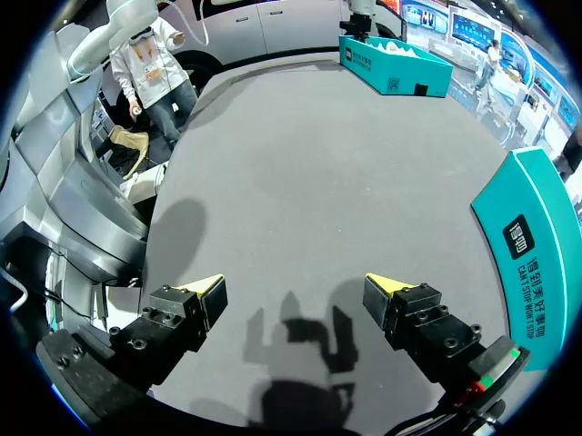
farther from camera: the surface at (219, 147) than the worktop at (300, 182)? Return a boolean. true
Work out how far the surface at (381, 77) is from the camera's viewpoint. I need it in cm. 41.6 centimetres
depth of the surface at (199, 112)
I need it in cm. 54.8 centimetres
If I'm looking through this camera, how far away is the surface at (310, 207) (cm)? 28.9 centimetres
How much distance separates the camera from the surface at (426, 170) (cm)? 29.4 centimetres
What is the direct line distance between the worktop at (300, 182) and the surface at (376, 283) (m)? 0.240 metres
